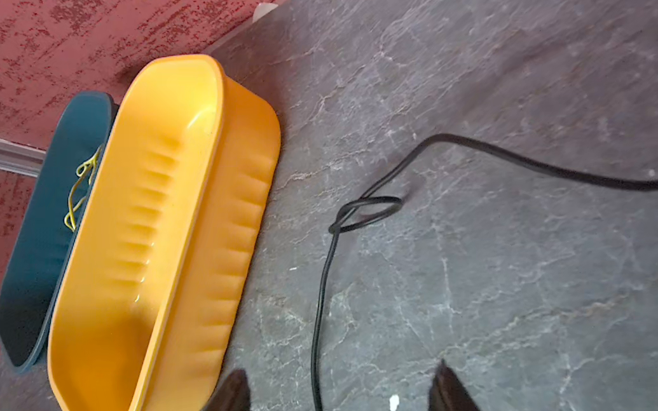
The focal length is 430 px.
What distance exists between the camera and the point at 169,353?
267 mm

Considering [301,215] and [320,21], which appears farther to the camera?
[320,21]

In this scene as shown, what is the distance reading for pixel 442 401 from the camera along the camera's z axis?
0.088 m

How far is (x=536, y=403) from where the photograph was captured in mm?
183

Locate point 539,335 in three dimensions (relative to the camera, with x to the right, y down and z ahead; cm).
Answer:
(8.8, 5.0, 18.5)

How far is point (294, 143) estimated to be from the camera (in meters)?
0.308

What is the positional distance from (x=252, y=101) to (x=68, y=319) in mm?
232

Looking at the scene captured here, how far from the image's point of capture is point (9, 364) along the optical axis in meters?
0.401

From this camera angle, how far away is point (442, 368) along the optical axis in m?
0.211

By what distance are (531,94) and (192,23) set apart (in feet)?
1.141

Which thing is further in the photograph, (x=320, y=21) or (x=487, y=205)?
(x=320, y=21)

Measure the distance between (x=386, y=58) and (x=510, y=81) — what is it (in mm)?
83

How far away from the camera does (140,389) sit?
0.255m

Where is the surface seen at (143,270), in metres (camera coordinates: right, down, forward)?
(-0.167, 0.052, 0.397)

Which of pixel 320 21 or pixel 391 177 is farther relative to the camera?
pixel 320 21

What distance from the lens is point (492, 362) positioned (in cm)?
19.6

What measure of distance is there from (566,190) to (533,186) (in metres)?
0.014

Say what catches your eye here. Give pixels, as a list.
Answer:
- cable [318,342]
